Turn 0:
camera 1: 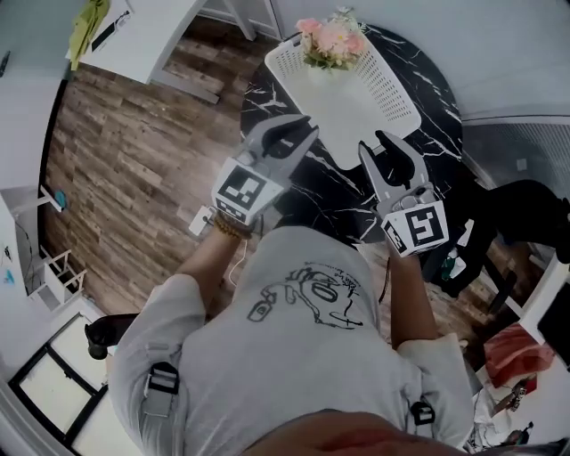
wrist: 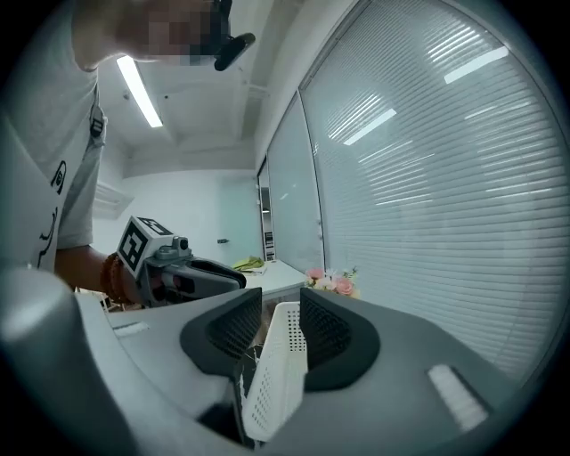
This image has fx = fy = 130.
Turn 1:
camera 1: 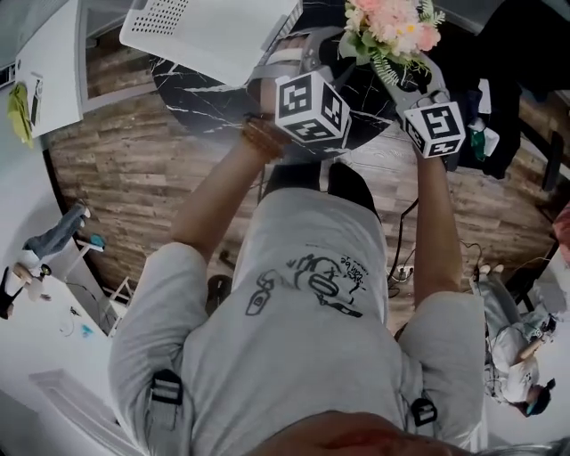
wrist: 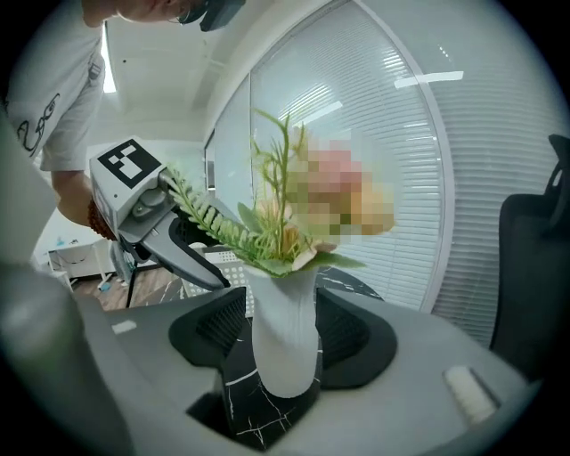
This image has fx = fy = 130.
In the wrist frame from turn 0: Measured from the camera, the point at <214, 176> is 8.3 ft away.
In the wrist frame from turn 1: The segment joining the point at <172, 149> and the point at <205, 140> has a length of 2.3 ft.
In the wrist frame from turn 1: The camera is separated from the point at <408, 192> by 1.1 ft.
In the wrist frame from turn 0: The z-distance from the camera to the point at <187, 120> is 6.3 ft.
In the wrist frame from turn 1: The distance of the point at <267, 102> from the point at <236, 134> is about 1.7 ft.
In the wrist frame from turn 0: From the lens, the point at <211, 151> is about 8.3 ft away.
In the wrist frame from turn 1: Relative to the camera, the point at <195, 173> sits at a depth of 7.7 ft.
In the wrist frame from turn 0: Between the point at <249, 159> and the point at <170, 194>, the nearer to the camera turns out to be the point at <170, 194>.
